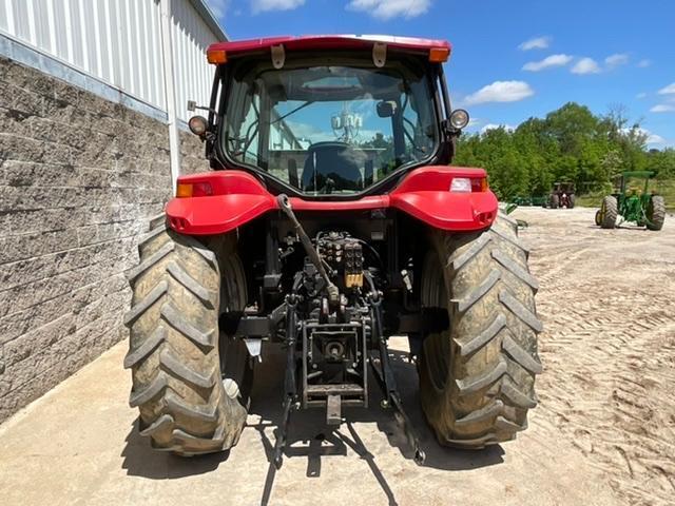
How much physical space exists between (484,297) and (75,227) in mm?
3213

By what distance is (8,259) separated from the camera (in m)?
3.13

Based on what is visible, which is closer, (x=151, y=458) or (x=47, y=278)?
(x=151, y=458)

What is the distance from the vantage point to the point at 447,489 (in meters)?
2.34

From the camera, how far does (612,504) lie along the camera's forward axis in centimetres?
225

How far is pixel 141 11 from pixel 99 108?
1826mm

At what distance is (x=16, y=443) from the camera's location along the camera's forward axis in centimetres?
285

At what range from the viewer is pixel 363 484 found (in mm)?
2402

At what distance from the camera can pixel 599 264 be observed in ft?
29.3

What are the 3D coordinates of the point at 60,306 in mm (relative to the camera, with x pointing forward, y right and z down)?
(3682, -2077, 400)

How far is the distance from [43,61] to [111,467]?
2.86 m

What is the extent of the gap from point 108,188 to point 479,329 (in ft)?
11.8

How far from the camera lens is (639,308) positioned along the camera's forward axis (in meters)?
5.82

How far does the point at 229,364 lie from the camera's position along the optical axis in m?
3.11

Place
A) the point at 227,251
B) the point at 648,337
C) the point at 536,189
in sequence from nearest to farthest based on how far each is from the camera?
the point at 227,251 < the point at 648,337 < the point at 536,189

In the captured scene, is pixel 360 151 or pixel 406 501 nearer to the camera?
pixel 406 501

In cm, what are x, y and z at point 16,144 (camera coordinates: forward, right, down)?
(323, -212, -71)

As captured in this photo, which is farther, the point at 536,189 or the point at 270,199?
the point at 536,189

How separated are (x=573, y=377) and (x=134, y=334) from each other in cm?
313

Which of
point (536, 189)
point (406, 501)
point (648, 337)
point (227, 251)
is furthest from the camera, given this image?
point (536, 189)

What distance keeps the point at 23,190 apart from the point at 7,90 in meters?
0.64

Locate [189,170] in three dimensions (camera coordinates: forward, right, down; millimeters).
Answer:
(6711, -2026, -1132)

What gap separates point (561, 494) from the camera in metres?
2.31
